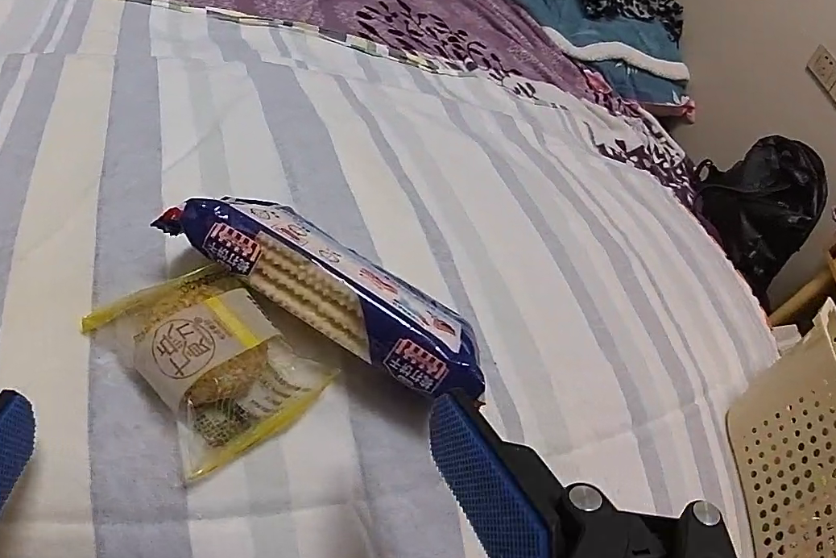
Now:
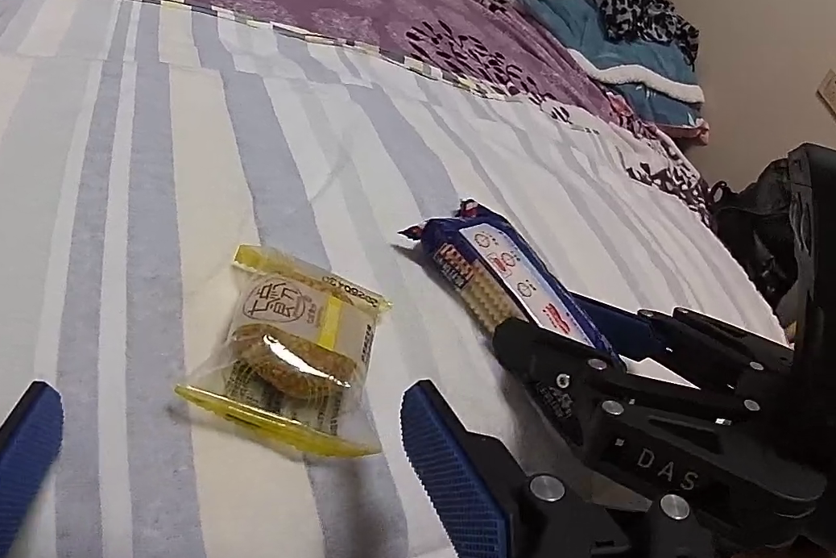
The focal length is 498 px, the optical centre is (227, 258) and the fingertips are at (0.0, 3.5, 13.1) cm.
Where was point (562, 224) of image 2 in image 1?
[474, 192]
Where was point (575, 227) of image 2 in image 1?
[490, 195]
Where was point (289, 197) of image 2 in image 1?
[139, 169]
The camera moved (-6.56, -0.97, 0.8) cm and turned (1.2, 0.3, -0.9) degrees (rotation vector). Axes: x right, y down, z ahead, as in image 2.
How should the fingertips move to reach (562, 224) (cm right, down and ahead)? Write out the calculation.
In image 1: (474, 192)
Lens distortion: too large to triangulate
Depth by eye ≈ 26.1 cm
Right of the camera ≈ 21.1 cm
Down from the camera ≈ -2.1 cm
From the fingertips = (right, down, depth) − fingertips = (21.1, -2.1, 26.1) − (0.0, 3.5, 13.1) = (21.1, -5.6, 13.0) cm
Would closing now pinch that exact spot? no
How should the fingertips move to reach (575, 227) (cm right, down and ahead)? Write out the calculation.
In image 1: (490, 195)
Lens distortion: too large to triangulate
Depth by eye ≈ 26.5 cm
Right of the camera ≈ 22.6 cm
Down from the camera ≈ -2.0 cm
From the fingertips = (right, down, depth) − fingertips = (22.6, -2.0, 26.5) − (0.0, 3.5, 13.1) = (22.6, -5.5, 13.4) cm
Would closing now pinch that exact spot? no
